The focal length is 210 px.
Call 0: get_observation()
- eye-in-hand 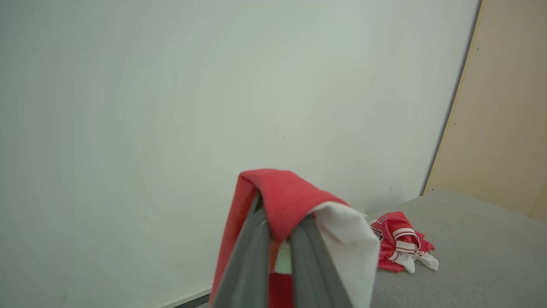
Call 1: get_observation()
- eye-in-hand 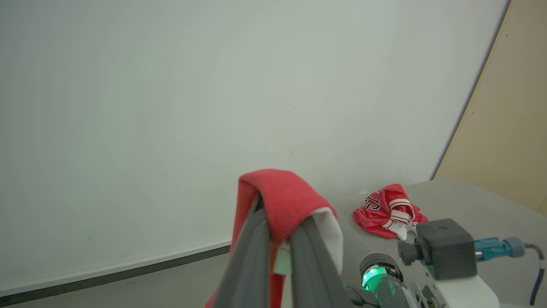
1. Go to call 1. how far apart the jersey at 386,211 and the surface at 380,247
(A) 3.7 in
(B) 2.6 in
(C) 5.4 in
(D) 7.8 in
A
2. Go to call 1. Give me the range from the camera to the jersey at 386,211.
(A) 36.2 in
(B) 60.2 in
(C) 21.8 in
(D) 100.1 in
C
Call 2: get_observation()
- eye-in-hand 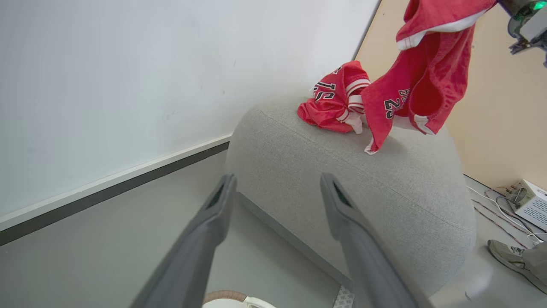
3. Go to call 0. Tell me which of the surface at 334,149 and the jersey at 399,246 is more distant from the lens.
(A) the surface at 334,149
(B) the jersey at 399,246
A
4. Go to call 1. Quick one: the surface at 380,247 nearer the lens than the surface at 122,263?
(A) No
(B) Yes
B
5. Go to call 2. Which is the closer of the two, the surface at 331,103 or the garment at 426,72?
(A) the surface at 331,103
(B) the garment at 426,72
B
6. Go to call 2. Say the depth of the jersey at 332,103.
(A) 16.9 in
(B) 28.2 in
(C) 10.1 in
A
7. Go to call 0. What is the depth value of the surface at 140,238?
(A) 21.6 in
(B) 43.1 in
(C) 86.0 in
A
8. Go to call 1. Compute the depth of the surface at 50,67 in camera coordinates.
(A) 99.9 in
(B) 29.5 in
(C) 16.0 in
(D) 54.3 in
C
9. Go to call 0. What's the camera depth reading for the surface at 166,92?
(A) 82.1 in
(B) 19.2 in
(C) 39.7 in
B
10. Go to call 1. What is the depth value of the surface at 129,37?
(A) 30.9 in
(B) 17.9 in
B
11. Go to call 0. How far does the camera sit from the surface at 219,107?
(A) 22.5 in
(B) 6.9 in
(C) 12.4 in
A
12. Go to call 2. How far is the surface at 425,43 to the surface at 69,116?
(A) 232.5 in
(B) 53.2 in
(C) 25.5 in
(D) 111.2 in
C
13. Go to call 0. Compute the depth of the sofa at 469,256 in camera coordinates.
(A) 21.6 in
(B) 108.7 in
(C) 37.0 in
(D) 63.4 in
A
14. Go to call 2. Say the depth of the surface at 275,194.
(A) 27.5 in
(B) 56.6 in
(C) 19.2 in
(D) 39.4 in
C
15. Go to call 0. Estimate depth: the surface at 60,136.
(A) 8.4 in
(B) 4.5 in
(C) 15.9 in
C
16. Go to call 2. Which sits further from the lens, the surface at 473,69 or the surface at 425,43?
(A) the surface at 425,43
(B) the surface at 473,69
B
